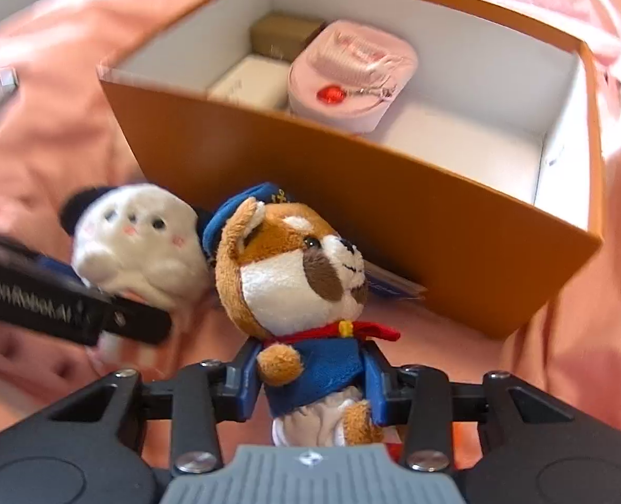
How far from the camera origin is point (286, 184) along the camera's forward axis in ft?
0.69

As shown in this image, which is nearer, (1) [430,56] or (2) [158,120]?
(2) [158,120]

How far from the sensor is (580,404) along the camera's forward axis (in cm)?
17.8

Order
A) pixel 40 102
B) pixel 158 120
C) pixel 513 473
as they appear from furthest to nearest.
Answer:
1. pixel 40 102
2. pixel 158 120
3. pixel 513 473

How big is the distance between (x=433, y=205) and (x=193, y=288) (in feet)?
0.42

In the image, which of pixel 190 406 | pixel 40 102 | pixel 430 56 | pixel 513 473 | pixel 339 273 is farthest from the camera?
pixel 430 56

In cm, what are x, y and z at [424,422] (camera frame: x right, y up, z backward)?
(2.2, -3.3, -6.9)

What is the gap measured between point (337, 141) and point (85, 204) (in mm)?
152

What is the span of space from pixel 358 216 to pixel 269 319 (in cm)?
9.4

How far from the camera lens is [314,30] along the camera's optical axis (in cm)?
32.3

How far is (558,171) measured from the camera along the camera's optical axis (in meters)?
0.24

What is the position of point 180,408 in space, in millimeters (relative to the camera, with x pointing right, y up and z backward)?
(-27, -32, -74)

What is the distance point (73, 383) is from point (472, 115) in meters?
0.38

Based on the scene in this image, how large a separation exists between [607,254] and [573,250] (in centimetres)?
12.5

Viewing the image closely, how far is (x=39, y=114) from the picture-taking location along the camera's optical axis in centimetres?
24.3

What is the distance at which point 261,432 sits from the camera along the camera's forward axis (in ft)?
0.66

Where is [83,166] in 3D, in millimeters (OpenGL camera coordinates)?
(-177, 67, -267)

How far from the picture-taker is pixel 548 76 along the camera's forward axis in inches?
10.47

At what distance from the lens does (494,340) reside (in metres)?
0.23

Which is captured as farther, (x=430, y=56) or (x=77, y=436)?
(x=430, y=56)

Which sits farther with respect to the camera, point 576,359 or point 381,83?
point 381,83

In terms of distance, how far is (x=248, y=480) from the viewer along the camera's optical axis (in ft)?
0.17

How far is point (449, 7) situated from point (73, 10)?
35.1 centimetres
